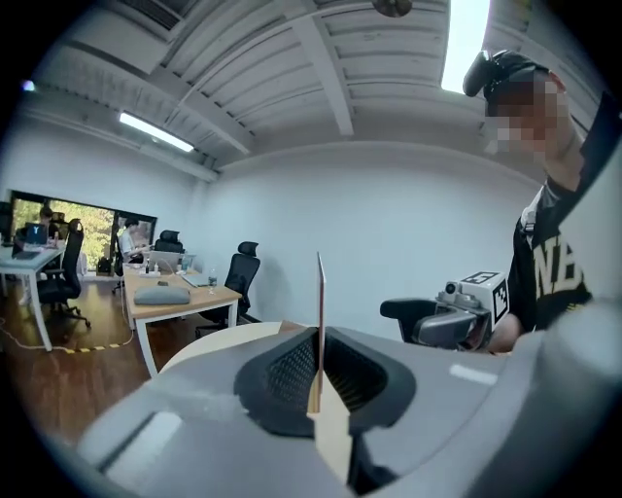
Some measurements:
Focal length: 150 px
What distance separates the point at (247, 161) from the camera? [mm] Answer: 2106 millimetres
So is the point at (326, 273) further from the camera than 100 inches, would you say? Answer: no
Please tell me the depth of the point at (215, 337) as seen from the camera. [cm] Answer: 52.4 centimetres
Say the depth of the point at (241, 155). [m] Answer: 2.096 metres
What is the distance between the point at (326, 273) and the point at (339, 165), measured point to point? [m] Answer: 1.251 metres
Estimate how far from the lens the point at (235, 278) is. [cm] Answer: 156.9 centimetres
